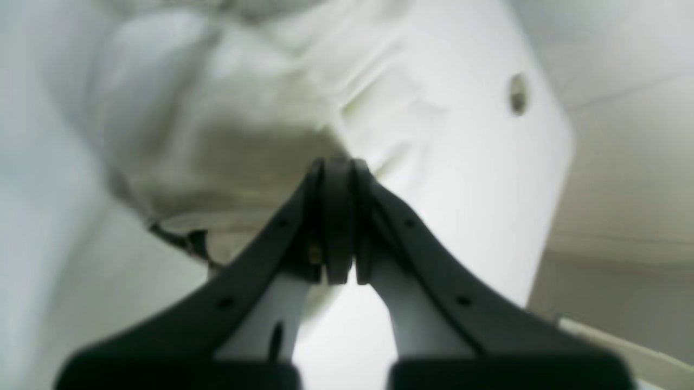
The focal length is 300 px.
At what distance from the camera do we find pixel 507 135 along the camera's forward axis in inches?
19.59

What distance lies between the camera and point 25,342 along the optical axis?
0.616 feet

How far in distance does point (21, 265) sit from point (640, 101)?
89.0 centimetres

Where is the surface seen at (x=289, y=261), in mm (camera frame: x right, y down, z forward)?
(-15, 17, 76)

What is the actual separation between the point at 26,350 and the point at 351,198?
0.250 meters

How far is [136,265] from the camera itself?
22.1cm

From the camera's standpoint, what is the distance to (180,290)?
236 mm

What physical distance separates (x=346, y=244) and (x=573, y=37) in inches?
25.98

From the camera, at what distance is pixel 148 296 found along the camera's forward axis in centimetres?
22.5

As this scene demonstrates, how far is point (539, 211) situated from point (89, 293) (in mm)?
641

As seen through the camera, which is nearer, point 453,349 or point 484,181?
point 453,349

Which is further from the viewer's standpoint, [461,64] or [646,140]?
[646,140]

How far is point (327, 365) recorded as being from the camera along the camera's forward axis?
0.313m

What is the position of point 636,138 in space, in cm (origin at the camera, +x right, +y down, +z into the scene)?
(62.4, -12.3, 63.3)

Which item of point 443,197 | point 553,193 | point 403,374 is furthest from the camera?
point 553,193

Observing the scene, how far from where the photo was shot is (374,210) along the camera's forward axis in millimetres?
93

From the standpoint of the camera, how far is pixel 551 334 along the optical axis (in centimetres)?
5.1
